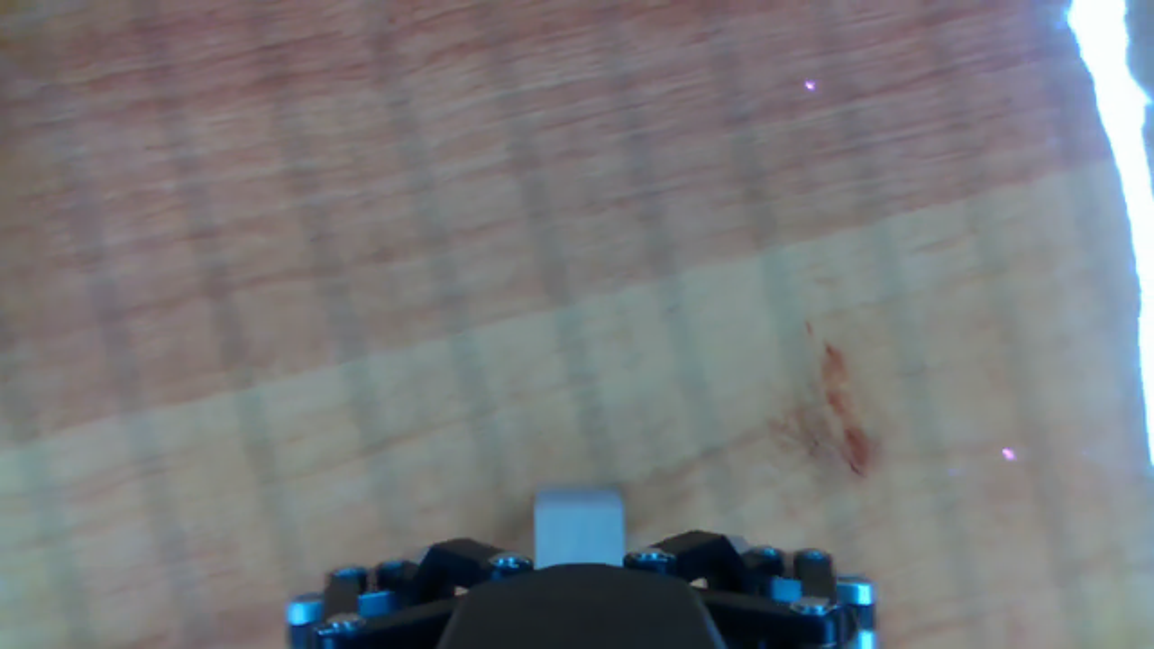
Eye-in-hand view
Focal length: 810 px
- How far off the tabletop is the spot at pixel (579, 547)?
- The spot at pixel (579, 547) is 3.1 cm above the tabletop.
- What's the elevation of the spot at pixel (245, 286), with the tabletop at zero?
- The spot at pixel (245, 286) is 0.0 cm above the tabletop.
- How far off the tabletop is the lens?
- The lens's height over the tabletop is 30.4 cm.
